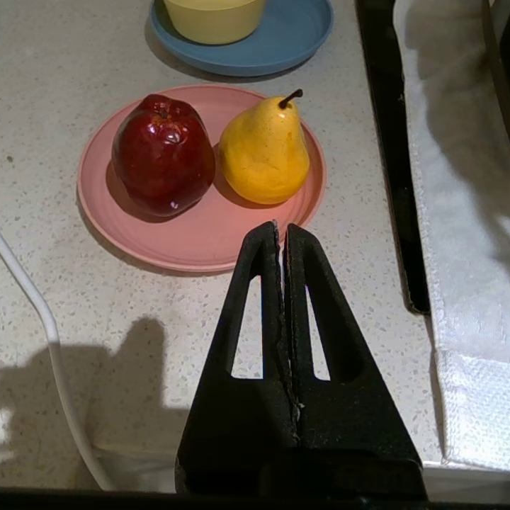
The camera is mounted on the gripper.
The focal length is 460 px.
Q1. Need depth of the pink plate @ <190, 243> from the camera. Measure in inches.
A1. 14.0in, roughly.

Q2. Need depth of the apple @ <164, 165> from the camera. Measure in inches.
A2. 12.2in, roughly.

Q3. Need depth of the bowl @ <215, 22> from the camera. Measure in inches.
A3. 18.1in, roughly.

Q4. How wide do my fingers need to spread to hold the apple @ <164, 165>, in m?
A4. 0.068m, roughly.

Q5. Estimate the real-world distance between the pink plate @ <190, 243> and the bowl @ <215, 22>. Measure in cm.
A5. Just about 24.8cm.

